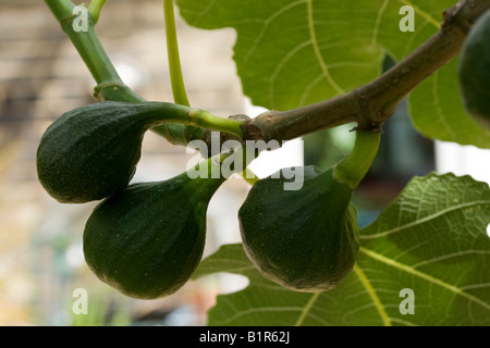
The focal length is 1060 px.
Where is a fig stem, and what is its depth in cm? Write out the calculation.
Location: (358, 158)
Opposite edges: (343, 182), (376, 131)
Apparent size = √((376 - 343)² + (182 - 131)²) = 61 px
Physical size ≈ 2.1 cm
Depth = focal length × physical size / apparent size = 1060 × 2.1 / 61 = 36.5 cm
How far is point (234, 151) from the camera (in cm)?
38.0
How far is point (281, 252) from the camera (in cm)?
36.1
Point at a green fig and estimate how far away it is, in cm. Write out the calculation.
Location: (307, 222)
Opposite edges: (266, 276), (375, 133)
Apparent size = √((375 - 266)² + (276 - 133)²) = 180 px
Physical size ≈ 6.2 cm
Depth = focal length × physical size / apparent size = 1060 × 6.2 / 180 = 36.5 cm
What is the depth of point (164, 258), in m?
0.376
